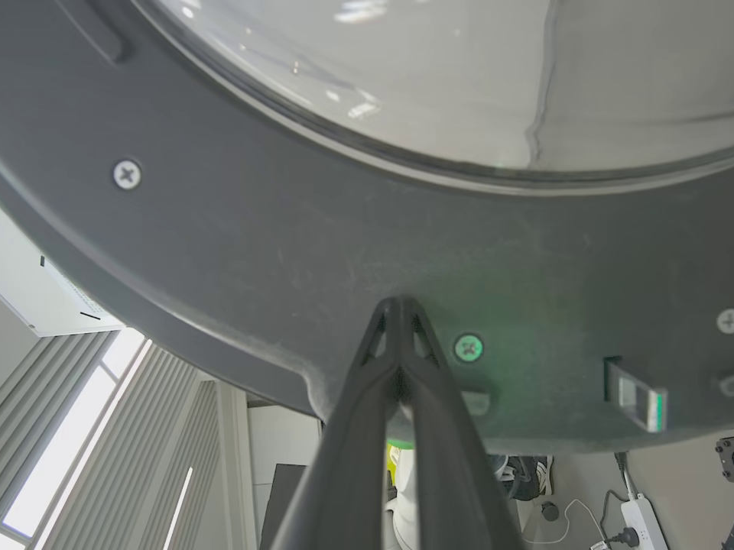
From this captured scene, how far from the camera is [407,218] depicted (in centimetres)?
11.2

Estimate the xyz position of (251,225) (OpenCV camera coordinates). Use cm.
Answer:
(-3.3, -1.4, 11.1)

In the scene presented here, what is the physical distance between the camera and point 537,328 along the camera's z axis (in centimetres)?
11.2

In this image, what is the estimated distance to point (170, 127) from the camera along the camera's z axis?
11.1 cm

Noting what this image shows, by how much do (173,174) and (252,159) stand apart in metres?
0.024

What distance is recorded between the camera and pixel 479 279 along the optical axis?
113mm

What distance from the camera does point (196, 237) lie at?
112 millimetres

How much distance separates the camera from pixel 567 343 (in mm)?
112

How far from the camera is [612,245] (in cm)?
10.9

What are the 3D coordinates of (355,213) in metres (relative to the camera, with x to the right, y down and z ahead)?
(-0.003, -0.018, 0.112)

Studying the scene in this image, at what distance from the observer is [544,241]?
111 millimetres

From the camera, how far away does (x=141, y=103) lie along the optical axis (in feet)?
0.366

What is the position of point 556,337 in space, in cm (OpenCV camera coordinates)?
(5.8, 1.9, 11.2)
